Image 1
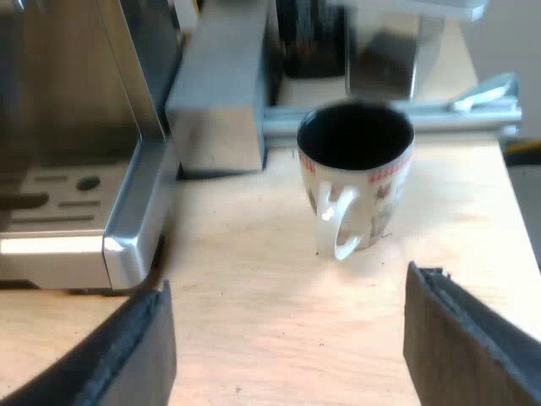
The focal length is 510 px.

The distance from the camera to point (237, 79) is 47.0 cm.
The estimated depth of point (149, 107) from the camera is 44.1 cm.
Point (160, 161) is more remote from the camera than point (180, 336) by 6.4 cm.
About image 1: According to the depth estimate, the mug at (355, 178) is 33.8 cm from the camera.
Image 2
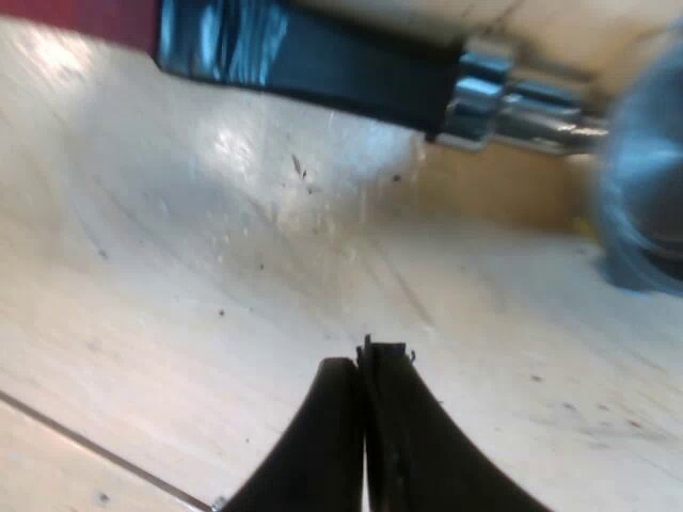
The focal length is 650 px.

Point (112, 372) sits 21.7 cm from the camera.
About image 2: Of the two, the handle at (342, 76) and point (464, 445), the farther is the handle at (342, 76).
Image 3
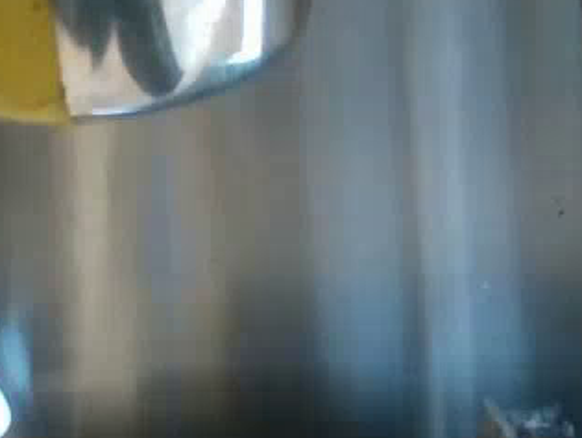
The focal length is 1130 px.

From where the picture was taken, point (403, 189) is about 22.3 cm away.
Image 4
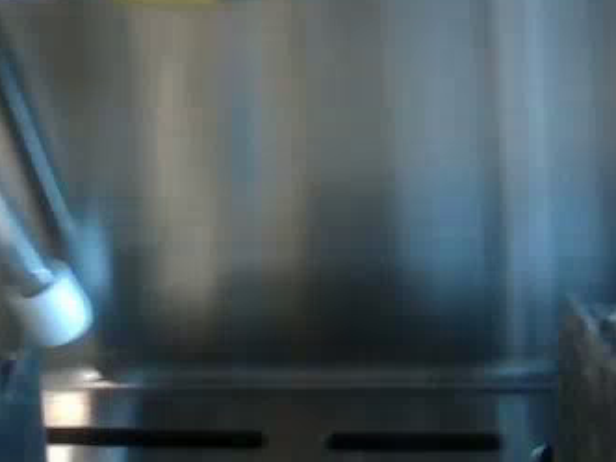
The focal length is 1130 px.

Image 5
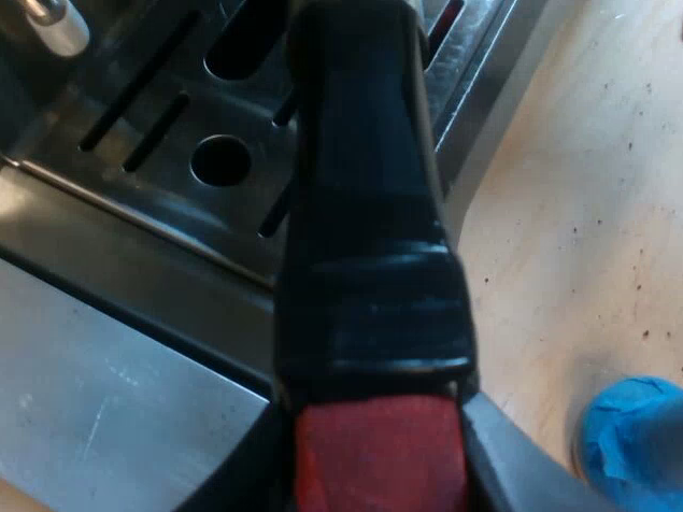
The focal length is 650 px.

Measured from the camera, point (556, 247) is 26.1 cm away.
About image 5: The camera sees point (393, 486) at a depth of 8.1 cm.
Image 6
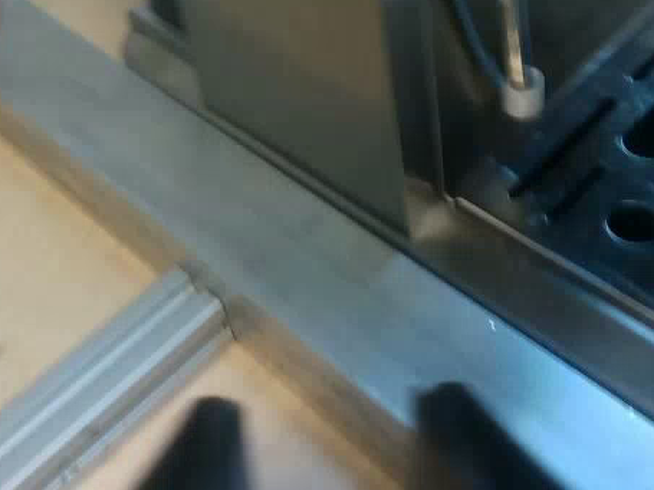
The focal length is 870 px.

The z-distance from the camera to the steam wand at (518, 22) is 28.4 cm.
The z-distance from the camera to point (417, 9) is 26.5 cm.
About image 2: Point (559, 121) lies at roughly 16.9 cm from the camera.
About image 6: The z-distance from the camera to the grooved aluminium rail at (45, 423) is 31.8 cm.
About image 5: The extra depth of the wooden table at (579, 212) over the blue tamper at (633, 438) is 6.2 cm.
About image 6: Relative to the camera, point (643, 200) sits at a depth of 31.1 cm.
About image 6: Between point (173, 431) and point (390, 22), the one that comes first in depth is point (390, 22).
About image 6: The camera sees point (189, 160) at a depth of 35.3 cm.
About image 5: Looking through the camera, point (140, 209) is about 20.1 cm away.
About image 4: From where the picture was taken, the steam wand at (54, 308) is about 23.5 cm away.
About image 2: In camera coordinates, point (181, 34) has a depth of 16.9 cm.
